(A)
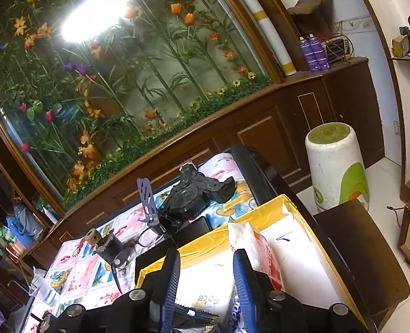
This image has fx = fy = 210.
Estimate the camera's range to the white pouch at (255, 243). 17 centimetres
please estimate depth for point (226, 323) 16 centimetres
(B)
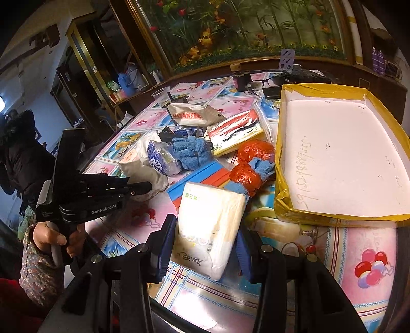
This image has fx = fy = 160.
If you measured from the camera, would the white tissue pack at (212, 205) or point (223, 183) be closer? The white tissue pack at (212, 205)
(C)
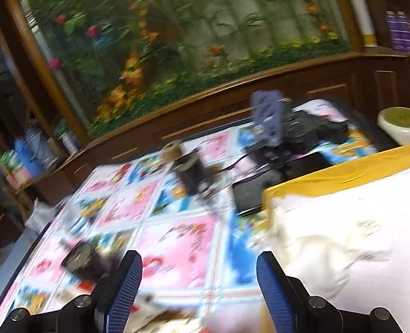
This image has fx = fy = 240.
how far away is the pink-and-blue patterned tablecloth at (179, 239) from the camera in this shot 32 centimetres
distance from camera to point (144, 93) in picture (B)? 149 centimetres
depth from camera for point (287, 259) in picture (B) 7 centimetres
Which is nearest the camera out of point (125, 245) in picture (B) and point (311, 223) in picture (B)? Point (311, 223) in picture (B)
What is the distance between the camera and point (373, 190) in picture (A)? 104 centimetres
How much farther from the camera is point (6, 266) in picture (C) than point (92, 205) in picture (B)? 194 centimetres
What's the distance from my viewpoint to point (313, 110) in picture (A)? 112 centimetres
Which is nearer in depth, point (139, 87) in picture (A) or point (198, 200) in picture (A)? Point (198, 200) in picture (A)
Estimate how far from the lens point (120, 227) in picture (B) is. 22 centimetres
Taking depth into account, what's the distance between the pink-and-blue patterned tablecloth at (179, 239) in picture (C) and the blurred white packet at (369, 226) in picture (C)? 25 centimetres
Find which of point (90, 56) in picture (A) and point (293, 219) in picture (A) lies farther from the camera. Point (90, 56) in picture (A)
